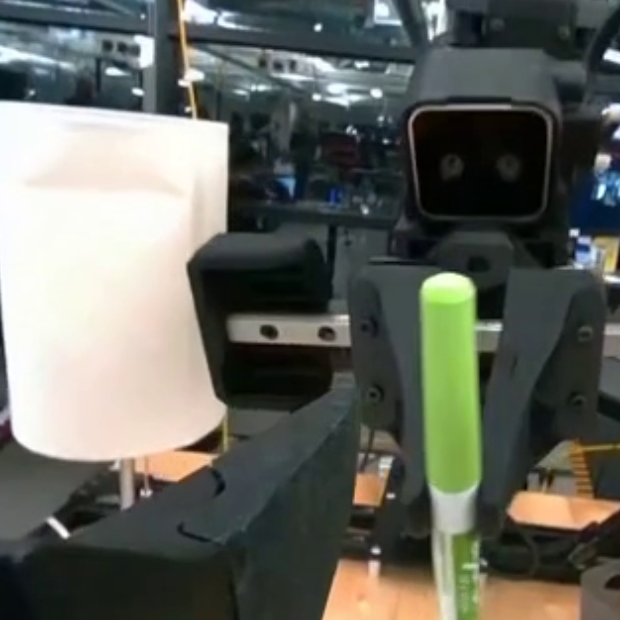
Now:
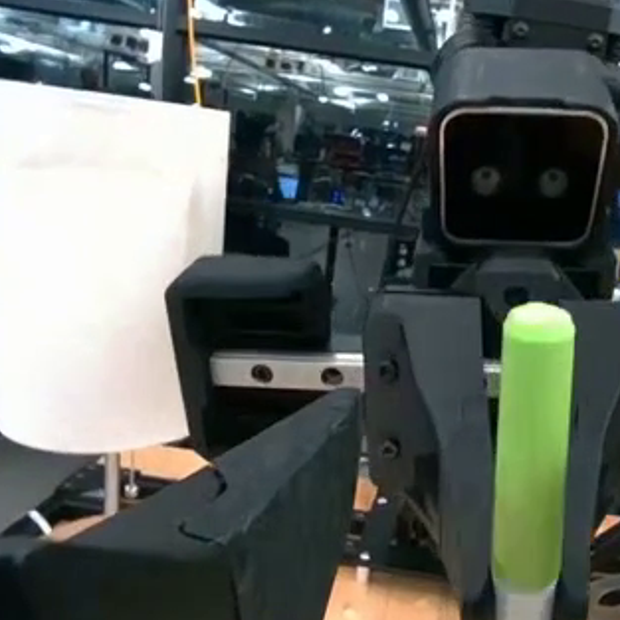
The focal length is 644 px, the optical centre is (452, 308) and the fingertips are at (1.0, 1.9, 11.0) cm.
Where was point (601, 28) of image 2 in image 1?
[569, 22]
